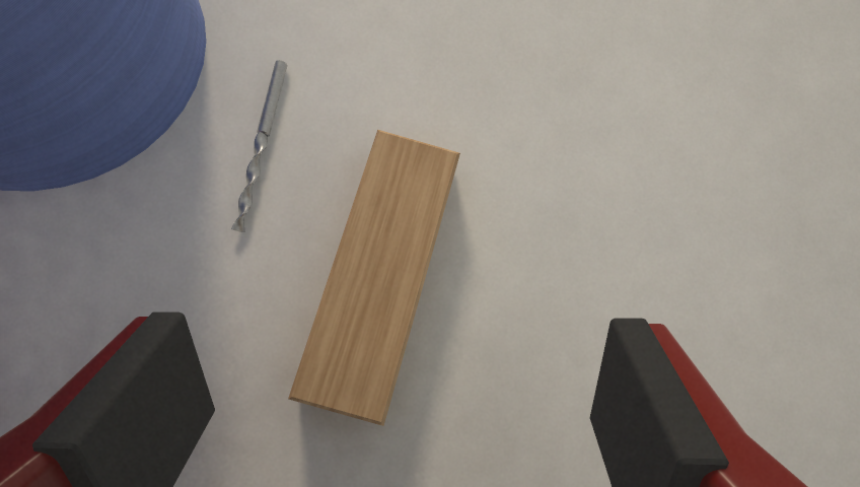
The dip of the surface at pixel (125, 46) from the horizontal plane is 90 deg.
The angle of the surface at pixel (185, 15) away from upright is 0 deg.
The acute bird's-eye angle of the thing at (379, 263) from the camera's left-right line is 75 deg.
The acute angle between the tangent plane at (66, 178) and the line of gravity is 0 deg.
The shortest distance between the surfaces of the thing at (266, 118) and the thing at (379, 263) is 1.0 inches.
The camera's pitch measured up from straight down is 14 deg.
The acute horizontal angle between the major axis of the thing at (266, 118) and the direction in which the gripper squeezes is 82 deg.
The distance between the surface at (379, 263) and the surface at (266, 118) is 2.1 inches.
